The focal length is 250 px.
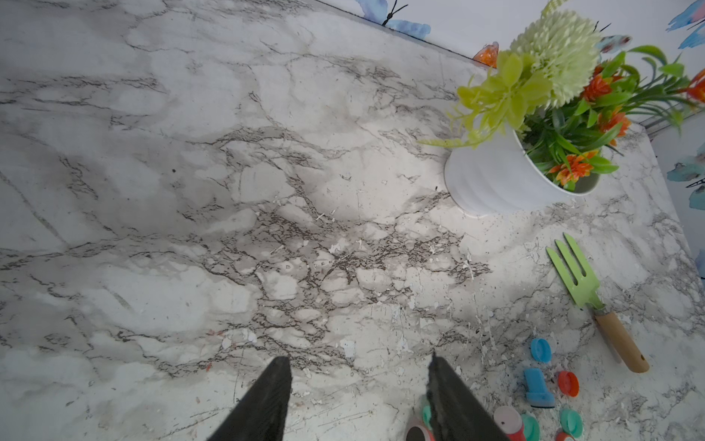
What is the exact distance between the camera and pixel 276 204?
0.824ft

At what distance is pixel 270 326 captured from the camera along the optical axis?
0.221 metres

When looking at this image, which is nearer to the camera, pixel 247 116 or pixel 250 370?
pixel 250 370

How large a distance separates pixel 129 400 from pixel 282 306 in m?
0.117

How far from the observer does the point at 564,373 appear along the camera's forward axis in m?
0.310

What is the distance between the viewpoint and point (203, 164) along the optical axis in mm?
239

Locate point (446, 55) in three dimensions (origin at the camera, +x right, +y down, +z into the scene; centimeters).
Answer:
(15.1, -24.6, 40.2)

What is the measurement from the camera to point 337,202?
10.77 inches

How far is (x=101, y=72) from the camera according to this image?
0.759 ft

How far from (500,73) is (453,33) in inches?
12.22

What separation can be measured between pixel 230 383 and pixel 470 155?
0.990 ft

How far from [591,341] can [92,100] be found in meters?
0.631

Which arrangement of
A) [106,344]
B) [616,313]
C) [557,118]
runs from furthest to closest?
[616,313] → [557,118] → [106,344]

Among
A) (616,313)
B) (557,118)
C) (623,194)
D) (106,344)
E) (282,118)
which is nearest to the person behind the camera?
(106,344)

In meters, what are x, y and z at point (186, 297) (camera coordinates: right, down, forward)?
(-0.136, 0.059, 0.207)

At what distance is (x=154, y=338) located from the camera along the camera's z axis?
0.193 m

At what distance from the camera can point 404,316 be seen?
0.264 meters

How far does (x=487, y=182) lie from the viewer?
0.859 feet

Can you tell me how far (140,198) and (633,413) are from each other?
641 millimetres

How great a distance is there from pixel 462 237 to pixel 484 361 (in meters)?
0.135

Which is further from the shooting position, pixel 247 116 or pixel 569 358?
pixel 569 358

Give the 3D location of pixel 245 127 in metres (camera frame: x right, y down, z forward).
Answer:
(-0.110, -0.089, 0.262)

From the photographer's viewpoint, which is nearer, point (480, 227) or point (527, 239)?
point (480, 227)
